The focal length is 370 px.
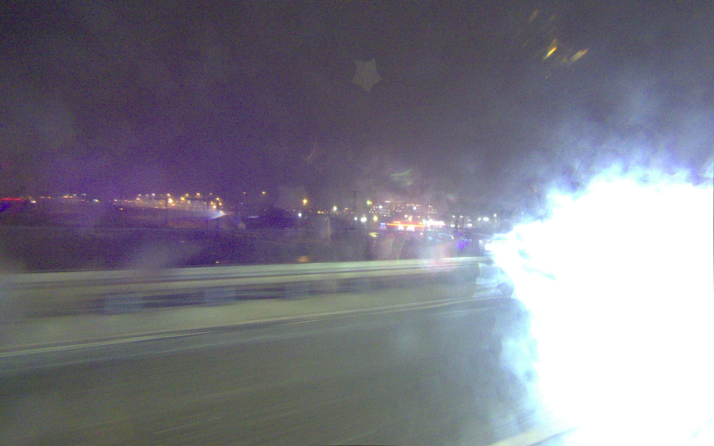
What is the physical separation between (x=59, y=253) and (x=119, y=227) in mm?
1116

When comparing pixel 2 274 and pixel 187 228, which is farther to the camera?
pixel 187 228

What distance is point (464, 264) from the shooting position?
27.3 ft

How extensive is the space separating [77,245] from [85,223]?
44 centimetres

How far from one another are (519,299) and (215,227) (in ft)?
22.2

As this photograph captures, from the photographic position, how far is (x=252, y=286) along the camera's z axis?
7034 millimetres

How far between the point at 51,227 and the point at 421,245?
30.0ft

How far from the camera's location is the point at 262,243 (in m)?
9.06

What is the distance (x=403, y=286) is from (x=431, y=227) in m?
4.42

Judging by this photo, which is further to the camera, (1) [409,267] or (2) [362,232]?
(2) [362,232]

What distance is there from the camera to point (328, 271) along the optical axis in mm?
6610

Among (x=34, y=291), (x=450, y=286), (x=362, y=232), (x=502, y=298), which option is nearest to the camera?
(x=34, y=291)

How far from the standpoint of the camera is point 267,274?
6077 mm

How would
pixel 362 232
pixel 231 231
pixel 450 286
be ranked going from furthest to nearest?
1. pixel 362 232
2. pixel 231 231
3. pixel 450 286

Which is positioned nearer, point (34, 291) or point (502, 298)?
point (34, 291)

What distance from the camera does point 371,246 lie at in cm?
1060

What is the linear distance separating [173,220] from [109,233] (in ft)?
3.89

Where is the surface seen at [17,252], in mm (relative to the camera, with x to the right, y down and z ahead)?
(-3407, 255, 3644)

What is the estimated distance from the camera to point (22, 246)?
369cm

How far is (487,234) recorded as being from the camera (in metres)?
13.3

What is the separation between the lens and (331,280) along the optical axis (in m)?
7.94

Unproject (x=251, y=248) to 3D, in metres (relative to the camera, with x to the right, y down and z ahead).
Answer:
(-2.62, 0.53, 8.90)

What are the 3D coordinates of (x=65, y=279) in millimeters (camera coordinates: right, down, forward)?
(-3906, 688, 4865)
